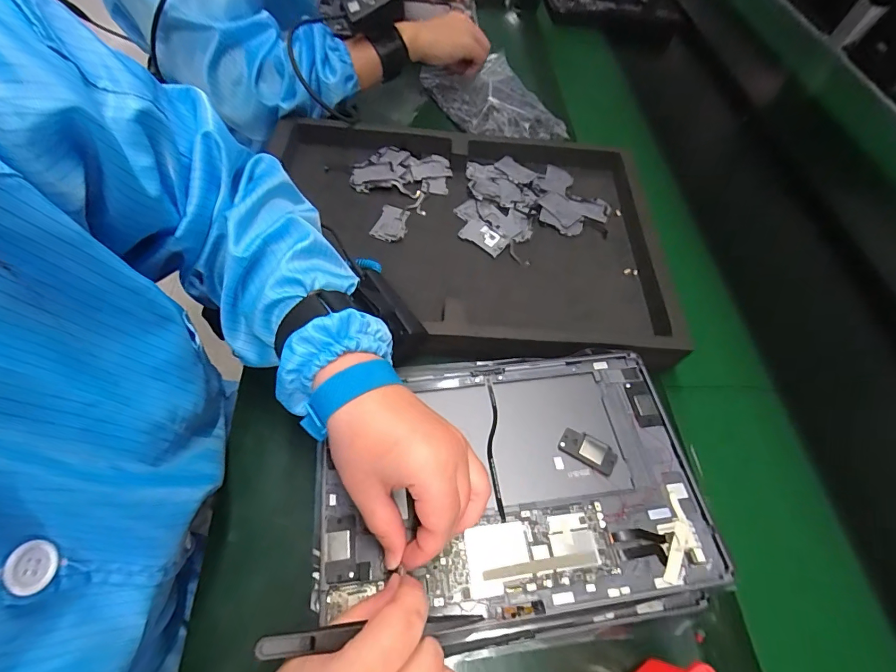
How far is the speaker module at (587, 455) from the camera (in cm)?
30.7
